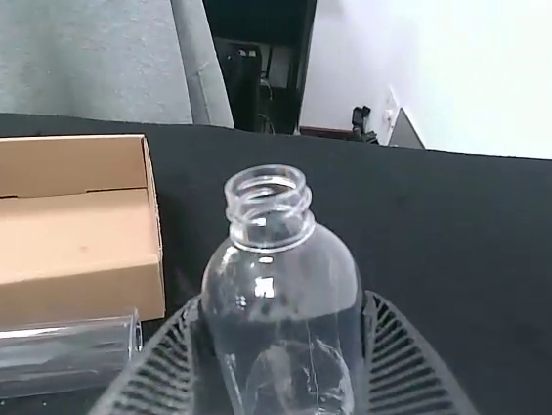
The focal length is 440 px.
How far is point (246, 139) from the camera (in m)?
0.451
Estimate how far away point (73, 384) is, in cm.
24.7
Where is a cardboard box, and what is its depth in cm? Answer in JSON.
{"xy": [81, 253], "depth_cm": 32.1}
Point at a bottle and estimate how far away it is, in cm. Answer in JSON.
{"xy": [280, 296], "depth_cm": 10.9}
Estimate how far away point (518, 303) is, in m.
0.324
